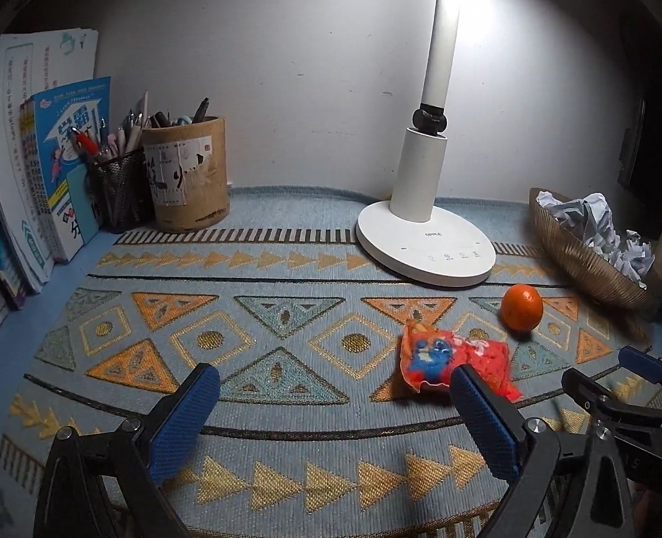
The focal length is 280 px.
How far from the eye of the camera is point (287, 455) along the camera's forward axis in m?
0.119

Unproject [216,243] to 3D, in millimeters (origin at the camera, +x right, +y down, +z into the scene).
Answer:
(-118, -28, 272)

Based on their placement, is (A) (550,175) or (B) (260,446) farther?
(A) (550,175)

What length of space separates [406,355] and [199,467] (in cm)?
13.8

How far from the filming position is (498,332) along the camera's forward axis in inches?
7.80

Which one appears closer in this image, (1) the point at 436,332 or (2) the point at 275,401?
(2) the point at 275,401

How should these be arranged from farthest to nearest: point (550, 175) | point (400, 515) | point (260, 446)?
point (550, 175) → point (260, 446) → point (400, 515)

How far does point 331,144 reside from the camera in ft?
1.077

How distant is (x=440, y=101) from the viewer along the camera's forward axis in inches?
9.17

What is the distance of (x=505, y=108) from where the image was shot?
0.947 feet

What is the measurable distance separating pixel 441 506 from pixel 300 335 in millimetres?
142

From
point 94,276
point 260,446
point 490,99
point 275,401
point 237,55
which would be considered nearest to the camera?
point 260,446

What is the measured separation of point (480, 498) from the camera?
0.313 feet

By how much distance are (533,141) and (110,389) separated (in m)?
0.568

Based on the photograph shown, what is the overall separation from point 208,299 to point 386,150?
277mm

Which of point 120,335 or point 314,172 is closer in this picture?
point 120,335

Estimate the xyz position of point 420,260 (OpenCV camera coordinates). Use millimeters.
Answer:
(80, -8, 242)

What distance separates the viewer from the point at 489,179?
0.356m

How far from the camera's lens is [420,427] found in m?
0.135

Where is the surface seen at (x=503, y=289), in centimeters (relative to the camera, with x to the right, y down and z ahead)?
(17.7, 1.9, 24.6)

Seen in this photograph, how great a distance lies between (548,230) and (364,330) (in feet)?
0.852

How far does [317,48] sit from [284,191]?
0.197 m

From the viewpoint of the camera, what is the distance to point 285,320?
19.6 centimetres
